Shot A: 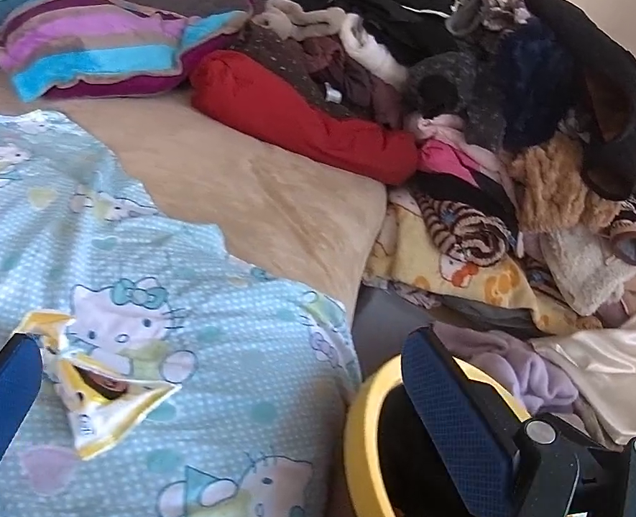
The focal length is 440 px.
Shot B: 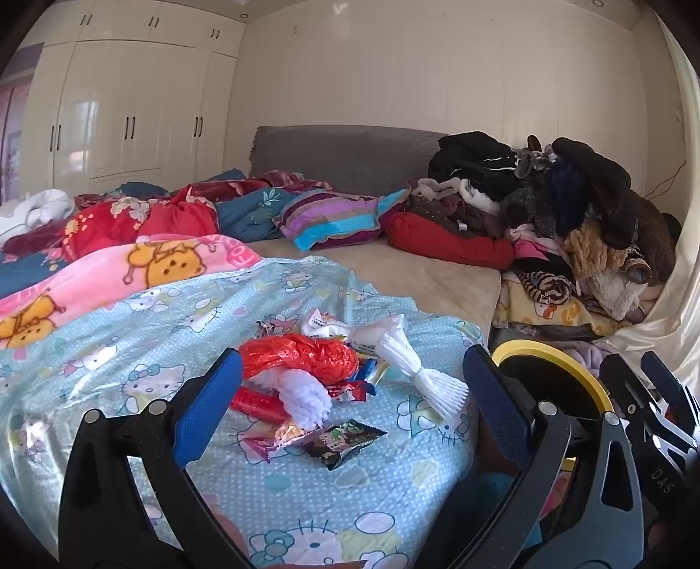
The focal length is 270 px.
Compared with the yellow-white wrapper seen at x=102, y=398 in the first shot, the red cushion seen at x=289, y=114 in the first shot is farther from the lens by 61.5 centimeters.
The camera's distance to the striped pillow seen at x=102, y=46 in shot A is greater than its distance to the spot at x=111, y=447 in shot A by 40.7 centimeters.
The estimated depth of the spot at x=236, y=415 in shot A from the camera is 30.7 centimeters.
